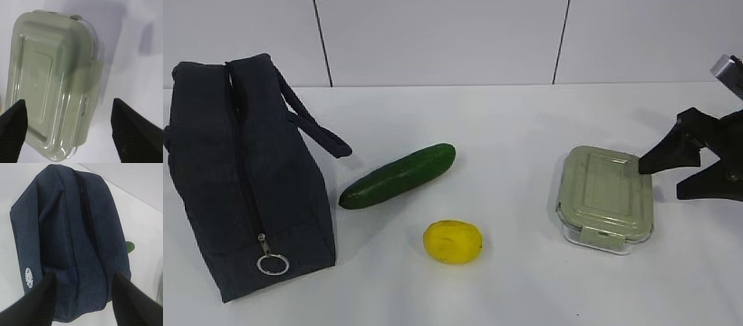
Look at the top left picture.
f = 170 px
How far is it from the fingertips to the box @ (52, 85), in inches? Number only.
1.5
